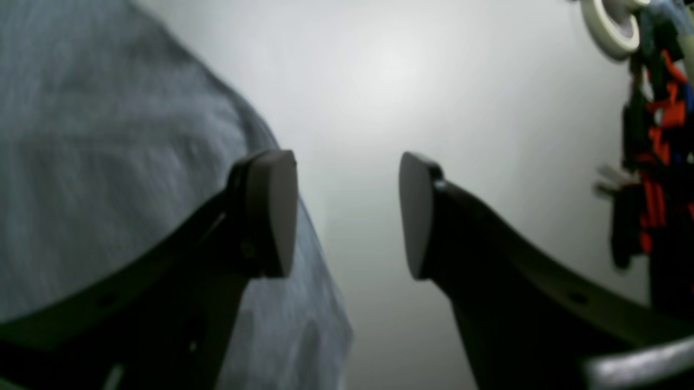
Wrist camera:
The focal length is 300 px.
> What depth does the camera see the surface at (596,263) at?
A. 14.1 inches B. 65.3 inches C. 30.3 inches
A. 14.1 inches
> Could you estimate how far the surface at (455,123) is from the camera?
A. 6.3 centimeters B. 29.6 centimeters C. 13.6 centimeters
B. 29.6 centimeters
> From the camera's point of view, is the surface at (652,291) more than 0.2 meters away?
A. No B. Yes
B. Yes
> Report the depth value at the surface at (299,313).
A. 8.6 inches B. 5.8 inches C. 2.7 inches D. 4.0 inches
A. 8.6 inches
